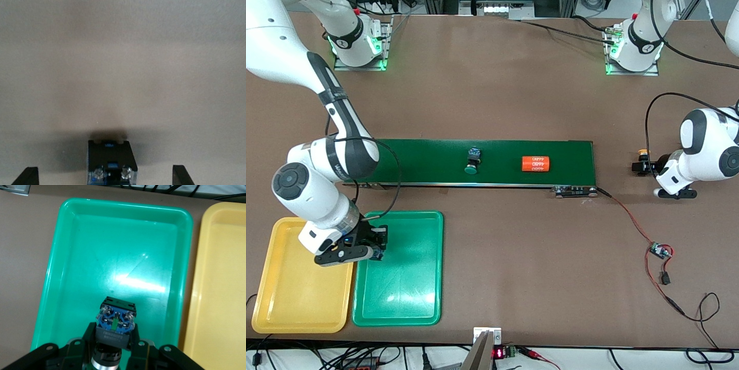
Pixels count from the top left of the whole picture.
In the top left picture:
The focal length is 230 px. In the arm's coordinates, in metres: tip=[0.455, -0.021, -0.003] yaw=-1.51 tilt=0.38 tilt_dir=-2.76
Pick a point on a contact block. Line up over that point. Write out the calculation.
Contact block: at (109, 182)
Spot straight below the gripper: (106, 171)
Gap right in the image ≈ 0.001 m
Gap up in the image ≈ 0.015 m (measured parallel to the ground, though from here the point appears below the landing spot)
Image right, in the arm's axes = (cos(yaw), sin(yaw)) = (cos(-1.51), sin(-1.51)) = (0.061, -0.998)
Image up, in the arm's axes = (-sin(yaw), cos(yaw)) = (0.998, 0.061)
Move = gap right * image right + gap up * image up = 0.001 * (0.061, -0.998) + 0.015 * (0.998, 0.061) = (0.015, 0.000) m
Target = tip + move = (0.455, -0.021) + (0.015, 0.000) = (0.470, -0.021) m
Length of the move = sqrt(0.015^2 + 0.000^2) = 0.015 m
Already lined up (within 0.02 m)? 0.015 < 0.02, so yes
